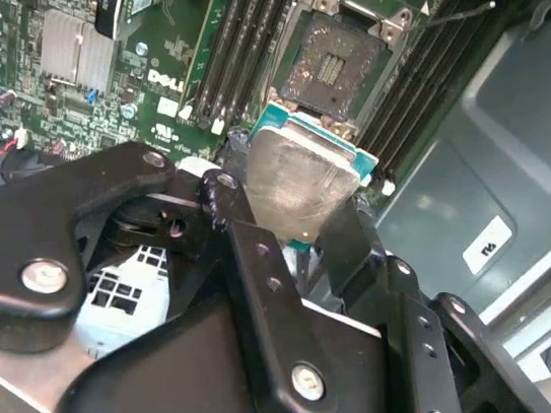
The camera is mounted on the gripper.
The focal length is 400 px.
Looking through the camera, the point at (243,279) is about 0.076 metres away.
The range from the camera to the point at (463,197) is 0.246 metres.
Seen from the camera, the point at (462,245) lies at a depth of 0.233 metres.
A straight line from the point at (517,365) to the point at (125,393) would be 0.094 metres long.
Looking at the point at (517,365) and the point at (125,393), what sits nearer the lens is the point at (125,393).
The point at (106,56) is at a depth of 0.256 metres.
